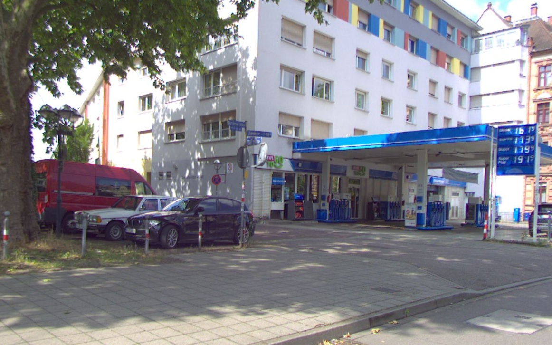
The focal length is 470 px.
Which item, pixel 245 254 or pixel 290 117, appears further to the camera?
pixel 290 117

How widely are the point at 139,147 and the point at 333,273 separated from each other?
102 ft

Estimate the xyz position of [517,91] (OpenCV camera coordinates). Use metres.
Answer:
(22.43, -7.22, 49.08)

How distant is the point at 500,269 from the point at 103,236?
11065 millimetres

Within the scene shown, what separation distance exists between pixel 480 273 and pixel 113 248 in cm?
858

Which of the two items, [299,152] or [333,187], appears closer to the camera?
[299,152]

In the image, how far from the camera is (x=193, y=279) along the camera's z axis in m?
7.86

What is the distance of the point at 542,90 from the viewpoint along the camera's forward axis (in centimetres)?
4890

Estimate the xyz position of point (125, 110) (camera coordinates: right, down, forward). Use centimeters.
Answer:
(-1276, -510, 3914)

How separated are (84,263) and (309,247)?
25.0 feet

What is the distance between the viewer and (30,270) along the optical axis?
7580 millimetres

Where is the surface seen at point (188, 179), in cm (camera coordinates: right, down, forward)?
(-590, 47, 3135)

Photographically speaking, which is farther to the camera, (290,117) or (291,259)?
(290,117)

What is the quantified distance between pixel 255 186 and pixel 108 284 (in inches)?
820

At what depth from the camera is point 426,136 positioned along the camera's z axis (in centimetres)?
2465

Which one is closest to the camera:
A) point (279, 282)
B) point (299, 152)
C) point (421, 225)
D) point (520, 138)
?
point (279, 282)

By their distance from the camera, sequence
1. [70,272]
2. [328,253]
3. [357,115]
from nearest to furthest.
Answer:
[70,272] < [328,253] < [357,115]

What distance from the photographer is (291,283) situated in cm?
819

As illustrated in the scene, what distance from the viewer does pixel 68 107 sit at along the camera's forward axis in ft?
42.5

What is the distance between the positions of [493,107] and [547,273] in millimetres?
41660

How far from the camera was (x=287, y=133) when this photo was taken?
30393 mm

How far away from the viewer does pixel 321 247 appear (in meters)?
14.5

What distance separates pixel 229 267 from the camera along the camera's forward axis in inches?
374
